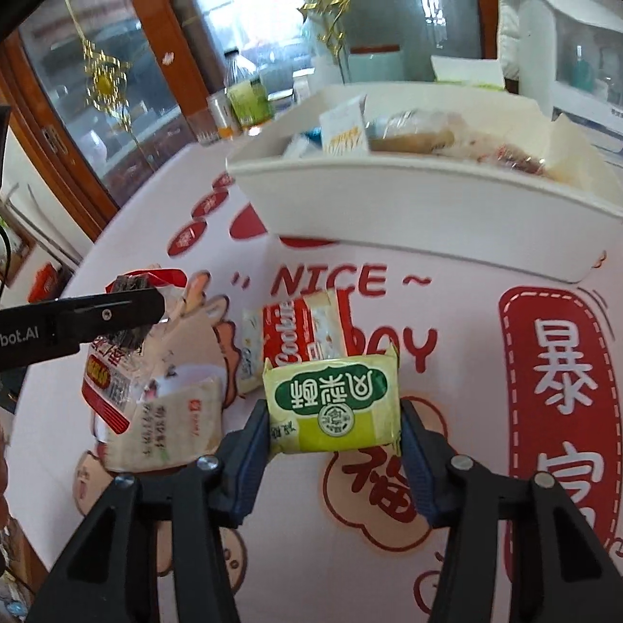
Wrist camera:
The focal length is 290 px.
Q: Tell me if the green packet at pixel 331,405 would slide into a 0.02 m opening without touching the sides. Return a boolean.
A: false
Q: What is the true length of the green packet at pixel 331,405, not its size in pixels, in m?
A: 0.050 m
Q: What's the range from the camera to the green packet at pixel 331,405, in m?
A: 0.108 m
